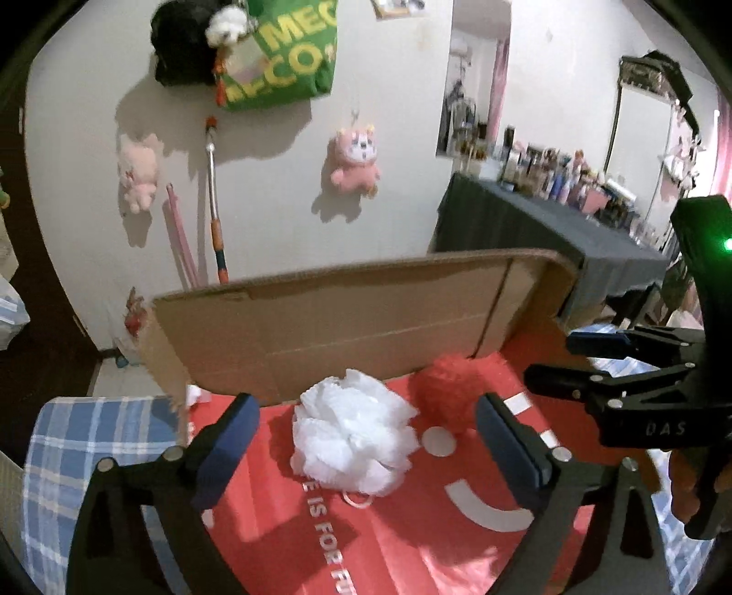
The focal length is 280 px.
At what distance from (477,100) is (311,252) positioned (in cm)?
94.5

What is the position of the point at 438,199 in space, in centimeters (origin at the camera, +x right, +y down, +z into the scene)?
(30.4, -50.1, 108.6)

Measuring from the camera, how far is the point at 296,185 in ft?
2.93

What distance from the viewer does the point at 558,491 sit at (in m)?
0.05

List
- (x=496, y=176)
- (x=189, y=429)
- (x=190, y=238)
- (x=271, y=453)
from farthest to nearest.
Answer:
(x=496, y=176) → (x=190, y=238) → (x=271, y=453) → (x=189, y=429)

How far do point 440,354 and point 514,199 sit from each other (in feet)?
2.59

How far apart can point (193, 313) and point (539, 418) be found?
0.34 meters

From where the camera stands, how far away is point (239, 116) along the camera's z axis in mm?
662

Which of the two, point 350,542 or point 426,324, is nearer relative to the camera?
point 350,542

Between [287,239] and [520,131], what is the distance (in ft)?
3.78

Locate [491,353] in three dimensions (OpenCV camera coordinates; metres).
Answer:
(0.151, 0.043, 0.315)

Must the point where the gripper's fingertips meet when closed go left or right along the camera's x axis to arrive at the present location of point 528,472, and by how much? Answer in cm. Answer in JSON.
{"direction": "right", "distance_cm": 4.8}

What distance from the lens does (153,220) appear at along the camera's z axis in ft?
2.53

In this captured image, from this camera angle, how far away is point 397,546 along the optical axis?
159 mm

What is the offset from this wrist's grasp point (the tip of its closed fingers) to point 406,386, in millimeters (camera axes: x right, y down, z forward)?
(40, 34, 143)

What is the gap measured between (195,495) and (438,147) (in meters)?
1.17

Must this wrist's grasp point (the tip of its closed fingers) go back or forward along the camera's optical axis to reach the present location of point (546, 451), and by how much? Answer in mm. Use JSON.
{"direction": "back", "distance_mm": 65}

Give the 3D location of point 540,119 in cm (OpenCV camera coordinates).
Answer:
(82.8, -94.4, 88.7)

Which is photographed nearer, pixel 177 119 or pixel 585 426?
pixel 585 426

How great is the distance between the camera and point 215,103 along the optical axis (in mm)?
598

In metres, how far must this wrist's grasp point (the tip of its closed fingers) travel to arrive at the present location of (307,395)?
0.06

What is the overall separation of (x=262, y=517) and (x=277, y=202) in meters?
0.97

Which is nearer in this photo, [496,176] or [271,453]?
[271,453]

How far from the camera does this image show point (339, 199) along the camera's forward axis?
3.209 feet

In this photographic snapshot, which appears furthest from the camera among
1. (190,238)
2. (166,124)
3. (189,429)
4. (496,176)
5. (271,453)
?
(496,176)

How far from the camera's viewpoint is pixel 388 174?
3.152 ft

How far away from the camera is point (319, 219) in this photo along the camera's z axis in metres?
1.01
